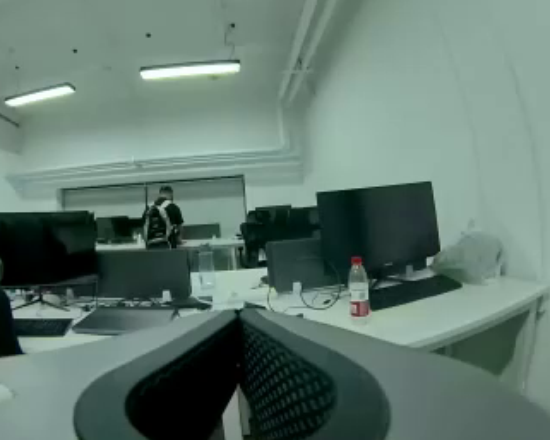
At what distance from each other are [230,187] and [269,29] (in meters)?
2.52

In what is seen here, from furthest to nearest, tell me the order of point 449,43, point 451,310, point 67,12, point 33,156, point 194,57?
point 33,156 > point 194,57 > point 67,12 > point 449,43 > point 451,310

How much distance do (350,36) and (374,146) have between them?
44.23 inches

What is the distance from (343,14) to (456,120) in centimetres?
178.9

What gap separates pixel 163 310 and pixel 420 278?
1180mm

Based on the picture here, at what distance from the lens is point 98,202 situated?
402.1cm

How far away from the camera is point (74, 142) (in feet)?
11.58

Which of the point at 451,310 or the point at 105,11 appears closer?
the point at 451,310

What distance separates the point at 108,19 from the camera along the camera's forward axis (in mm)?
2028

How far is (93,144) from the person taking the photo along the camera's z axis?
356.9 cm

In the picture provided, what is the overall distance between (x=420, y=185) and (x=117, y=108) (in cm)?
445.0

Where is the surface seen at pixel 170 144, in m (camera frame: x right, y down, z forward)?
(-1.635, -1.173, 3.710)

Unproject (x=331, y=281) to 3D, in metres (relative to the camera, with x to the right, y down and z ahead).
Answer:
(0.272, 0.296, 1.241)

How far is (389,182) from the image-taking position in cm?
194.1

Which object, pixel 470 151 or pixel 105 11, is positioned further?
pixel 105 11

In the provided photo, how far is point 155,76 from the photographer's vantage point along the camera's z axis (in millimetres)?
2476

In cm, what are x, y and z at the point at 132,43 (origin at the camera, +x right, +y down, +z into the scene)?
(-178.0, -224.1, 250.8)

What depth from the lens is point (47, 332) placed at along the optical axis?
68.7 cm

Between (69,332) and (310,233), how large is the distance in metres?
1.64

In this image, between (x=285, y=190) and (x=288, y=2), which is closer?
(x=288, y=2)

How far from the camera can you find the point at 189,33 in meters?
2.56

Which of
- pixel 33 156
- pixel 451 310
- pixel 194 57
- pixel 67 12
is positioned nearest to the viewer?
pixel 451 310

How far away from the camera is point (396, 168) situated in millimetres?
1831
